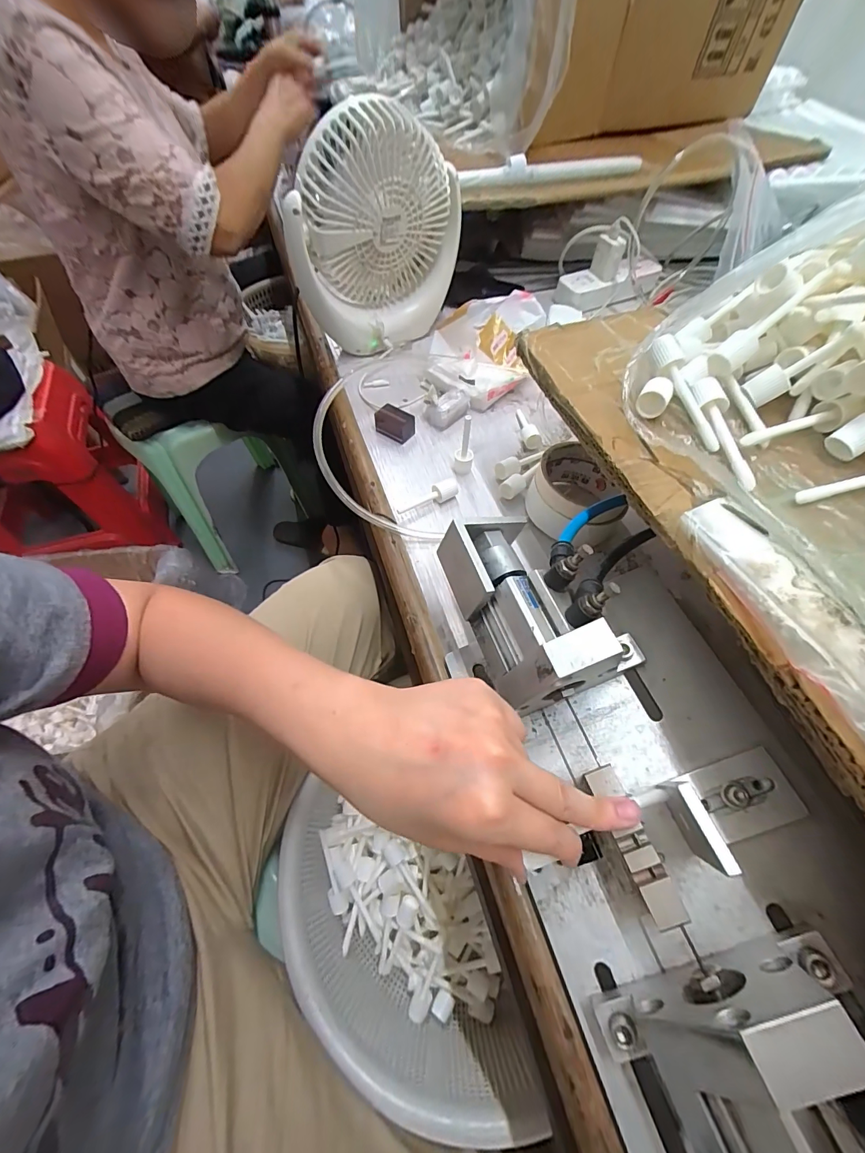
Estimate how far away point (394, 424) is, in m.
0.449
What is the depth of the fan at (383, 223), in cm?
47.0
